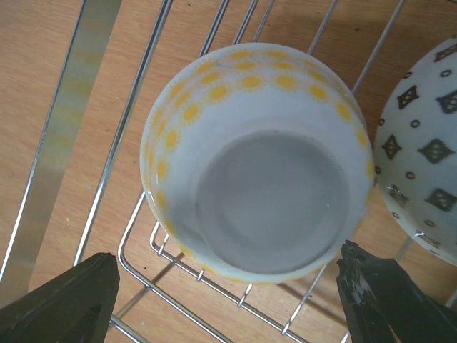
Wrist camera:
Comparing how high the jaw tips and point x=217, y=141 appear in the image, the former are lower.
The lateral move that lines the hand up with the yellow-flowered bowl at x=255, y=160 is 0.010 metres to the right.
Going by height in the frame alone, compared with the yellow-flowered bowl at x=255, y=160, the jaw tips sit lower.
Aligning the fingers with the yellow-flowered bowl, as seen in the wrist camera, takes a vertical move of 0.030 metres up.
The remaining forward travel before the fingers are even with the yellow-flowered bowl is 0.022 metres.
